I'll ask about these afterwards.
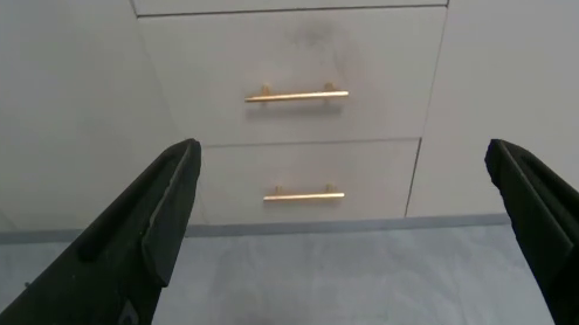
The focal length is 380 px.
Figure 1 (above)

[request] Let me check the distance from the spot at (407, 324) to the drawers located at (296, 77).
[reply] 499mm
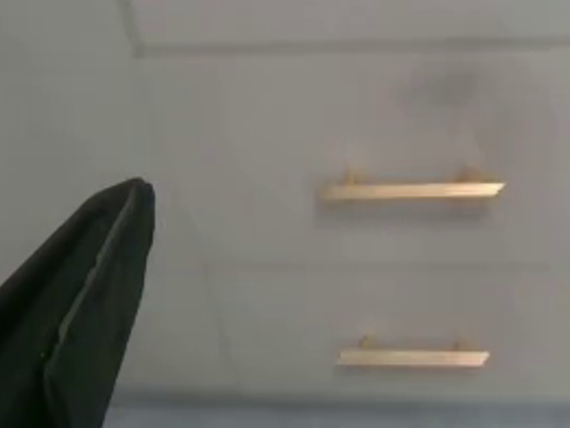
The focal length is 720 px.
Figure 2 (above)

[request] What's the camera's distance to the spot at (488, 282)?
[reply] 631mm
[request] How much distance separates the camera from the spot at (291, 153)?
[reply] 575mm
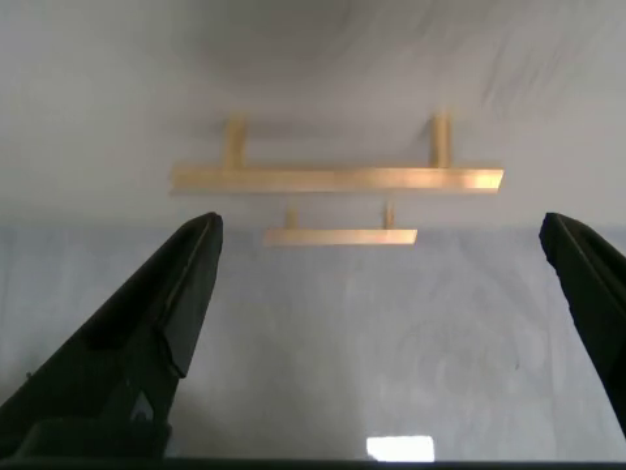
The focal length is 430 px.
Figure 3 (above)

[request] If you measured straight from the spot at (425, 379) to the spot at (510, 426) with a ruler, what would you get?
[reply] 131mm
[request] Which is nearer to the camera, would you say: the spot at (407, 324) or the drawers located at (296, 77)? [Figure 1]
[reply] The drawers located at (296, 77)
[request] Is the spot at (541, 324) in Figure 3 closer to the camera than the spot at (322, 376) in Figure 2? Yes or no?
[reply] Yes
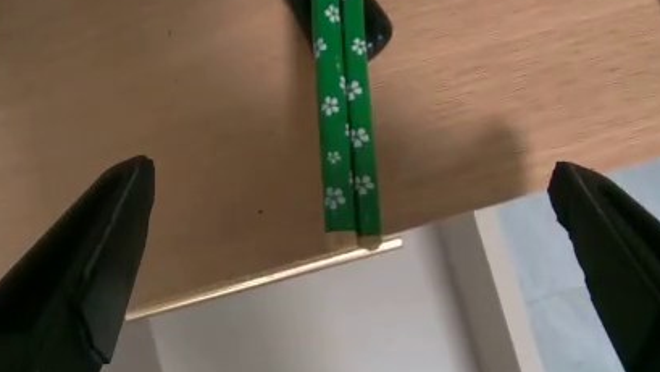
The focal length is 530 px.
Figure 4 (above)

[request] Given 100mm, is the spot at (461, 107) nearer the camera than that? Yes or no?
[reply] No
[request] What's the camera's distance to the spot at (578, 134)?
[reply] 160mm
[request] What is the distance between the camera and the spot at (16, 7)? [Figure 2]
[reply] 530mm
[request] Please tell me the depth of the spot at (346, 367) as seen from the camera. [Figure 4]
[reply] 564mm
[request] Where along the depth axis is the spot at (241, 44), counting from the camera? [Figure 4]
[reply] 165mm
